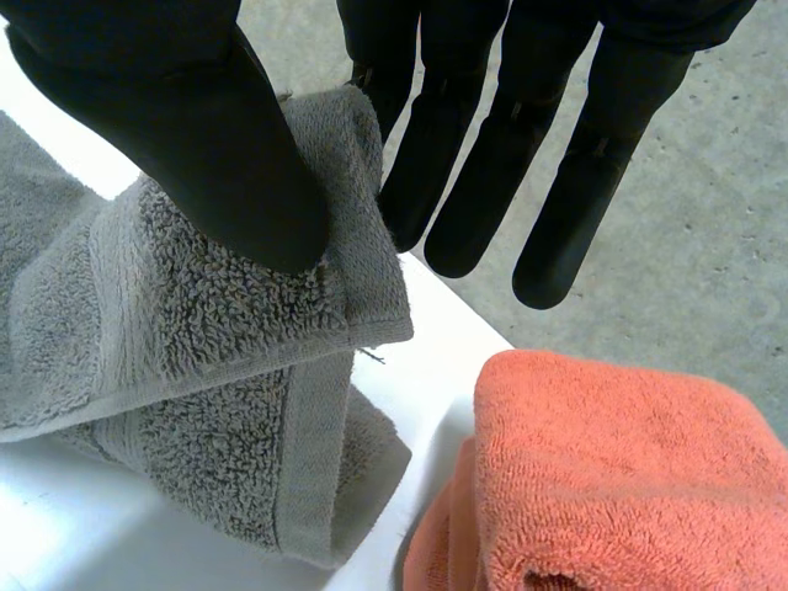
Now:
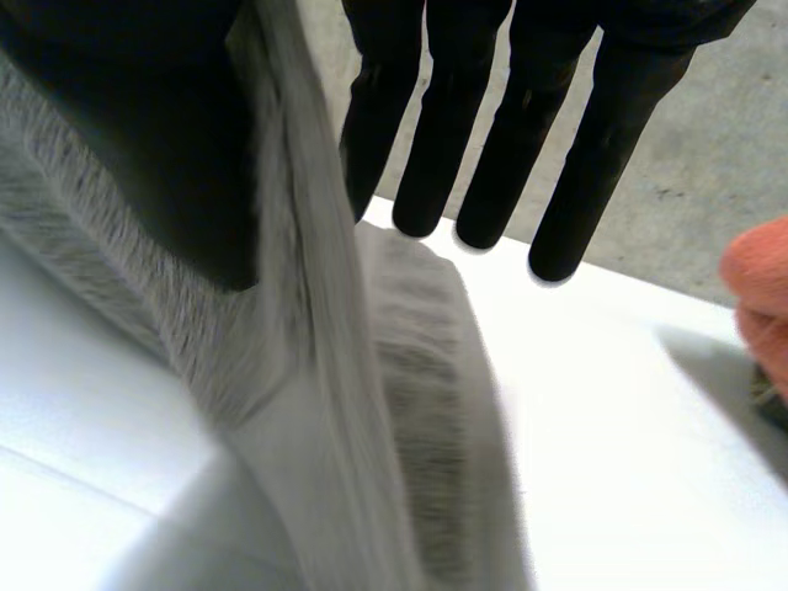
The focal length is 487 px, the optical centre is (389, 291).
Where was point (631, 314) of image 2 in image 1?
[453, 376]
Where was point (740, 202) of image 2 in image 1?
[626, 324]
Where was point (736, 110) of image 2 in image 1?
[653, 243]
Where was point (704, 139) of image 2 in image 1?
[618, 256]
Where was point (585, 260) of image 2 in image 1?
[482, 315]
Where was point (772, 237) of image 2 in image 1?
[513, 361]
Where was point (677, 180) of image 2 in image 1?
[583, 281]
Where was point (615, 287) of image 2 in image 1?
[474, 349]
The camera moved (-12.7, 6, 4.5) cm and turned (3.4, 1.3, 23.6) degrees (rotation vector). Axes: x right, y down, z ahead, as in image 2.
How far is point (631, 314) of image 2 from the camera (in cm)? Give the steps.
Same point in image 1: (453, 376)
Lens distortion: small
With the camera's turn undone = (453, 376) rotated by (-3.4, -1.3, -23.6) degrees = (477, 374)
Shift in x = 477 − 631 = -154 px
Pixels from centre = 477 − 389 = 88 px
Depth = (focal length × move right − pixels from centre × move ahead) ÷ shift = (487 × (-12.7) − 88 × 4.5) ÷ (-154) = (-6184.9 − 396) ÷ (-154) = -6580.9 ÷ (-154) = 42.7 cm
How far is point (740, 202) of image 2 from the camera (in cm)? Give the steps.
Same point in image 1: (626, 324)
Lens distortion: small
With the camera's turn undone = (626, 324) rotated by (-3.4, -1.3, -23.6) degrees = (612, 257)
Shift in x = 612 − 740 = -128 px
Pixels from centre = 612 − 389 = 223 px
Depth = (focal length × move right − pixels from centre × move ahead) ÷ shift = (487 × (-12.7) − 223 × 4.5) ÷ (-128) = (-6184.9 − 1003.5) ÷ (-128) = -7188.4 ÷ (-128) = 56.2 cm
